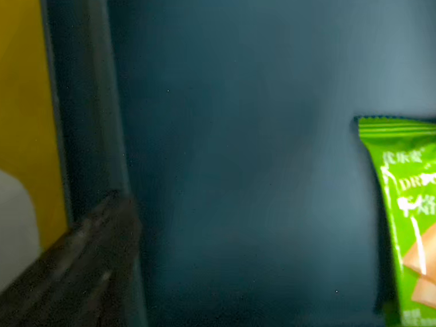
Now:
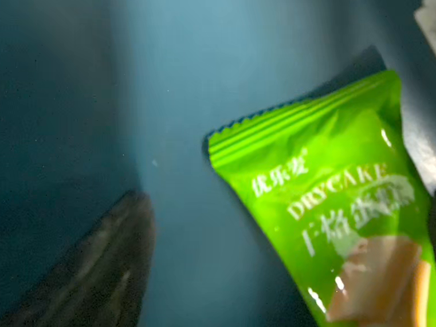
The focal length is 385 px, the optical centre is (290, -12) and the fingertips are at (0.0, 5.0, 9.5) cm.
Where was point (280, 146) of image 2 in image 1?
[406, 141]
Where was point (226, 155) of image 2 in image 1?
[369, 132]
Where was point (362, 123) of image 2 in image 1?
out of view
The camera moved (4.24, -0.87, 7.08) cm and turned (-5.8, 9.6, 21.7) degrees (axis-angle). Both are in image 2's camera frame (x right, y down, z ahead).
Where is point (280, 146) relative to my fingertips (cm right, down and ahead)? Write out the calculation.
Same point in image 1: (406, 141)
Lens distortion: small
Without the rotation = (406, 141) rotated by (5.8, -9.6, -21.7) degrees = (375, 55)
Shift in x = 375 - 280 = 95 px
Pixels from centre = 375 - 290 = 85 px
Depth = (focal length · move right - pixels from centre · move ahead) / shift = (385 · 4.24 - 85 · 7.08) / 95 = (1632.4 - 601.8) / 95 = 1030.6 / 95 = 10.8 cm
Right of the camera ≈ -0.3 cm
Down from the camera ≈ 4.2 cm
From the fingertips = (right, down, depth) - fingertips = (-0.3, 4.2, 10.8) - (0.0, 5.0, 9.5) = (-0.3, -0.8, 1.3) cm
Between the fingers? no
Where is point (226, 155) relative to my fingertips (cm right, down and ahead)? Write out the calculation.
Same point in image 1: (369, 132)
Lens distortion: small
Without the rotation = (369, 132) rotated by (5.8, -9.6, -21.7) degrees = (341, 61)
Shift in x = 341 - 226 = 115 px
Pixels from centre = 341 - 290 = 51 px
Depth = (focal length · move right - pixels from centre · move ahead) / shift = (385 · 4.24 - 51 · 7.08) / 115 = (1632.4 - 361.08) / 115 = 1271.32 / 115 = 11.1 cm
Right of the camera ≈ -1.8 cm
Down from the camera ≈ 4.5 cm
From the fingertips = (right, down, depth) - fingertips = (-1.8, 4.5, 11.1) - (0.0, 5.0, 9.5) = (-1.8, -0.5, 1.6) cm
Between the fingers? no
